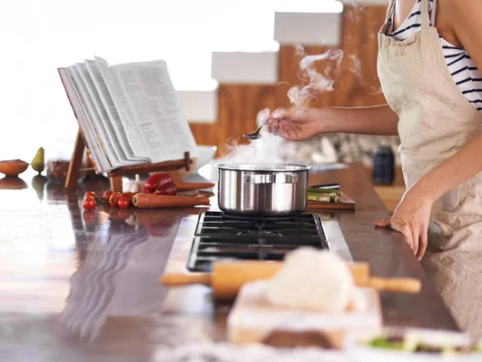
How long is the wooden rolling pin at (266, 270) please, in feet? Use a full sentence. Along its longest axis, the wooden rolling pin at (266, 270) measures 1.3 feet.
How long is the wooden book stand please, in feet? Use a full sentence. Along its longest axis, the wooden book stand measures 1.1 feet.
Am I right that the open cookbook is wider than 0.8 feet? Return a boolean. True
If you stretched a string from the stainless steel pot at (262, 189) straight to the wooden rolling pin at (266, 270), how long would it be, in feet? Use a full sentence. As the crow flies, the stainless steel pot at (262, 189) to the wooden rolling pin at (266, 270) is 1.8 feet.
